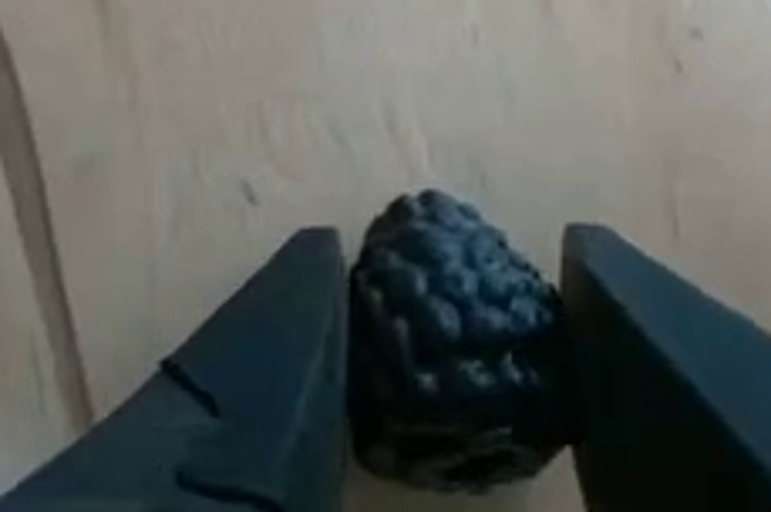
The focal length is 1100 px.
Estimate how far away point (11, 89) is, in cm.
11.3
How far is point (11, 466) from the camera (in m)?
0.102
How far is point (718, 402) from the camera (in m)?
0.068
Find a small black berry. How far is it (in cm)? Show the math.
Location: (456, 328)
Opposite edges: (461, 200), (461, 490)
Apparent size = 490 - 200 = 290 px
Real size ≈ 2.6 cm
Distance from the camera = focal length × real size / apparent size = 1100 × 2.6 / 290 = 9.9 cm
